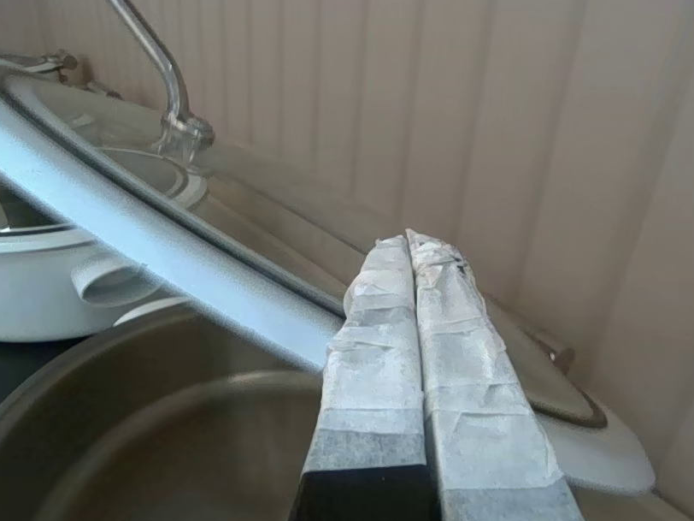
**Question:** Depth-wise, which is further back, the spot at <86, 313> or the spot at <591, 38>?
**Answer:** The spot at <86, 313>.

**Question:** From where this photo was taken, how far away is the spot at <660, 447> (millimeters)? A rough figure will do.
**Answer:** About 362 mm.

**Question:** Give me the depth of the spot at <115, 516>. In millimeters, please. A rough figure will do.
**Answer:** About 344 mm.

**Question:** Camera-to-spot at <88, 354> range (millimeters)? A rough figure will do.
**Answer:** About 350 mm.

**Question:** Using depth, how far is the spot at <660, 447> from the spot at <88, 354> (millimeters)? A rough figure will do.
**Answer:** About 391 mm.

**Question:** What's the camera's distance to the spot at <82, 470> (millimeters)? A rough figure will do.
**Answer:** About 352 mm.

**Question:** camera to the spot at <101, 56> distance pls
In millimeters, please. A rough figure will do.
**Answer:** About 1064 mm.

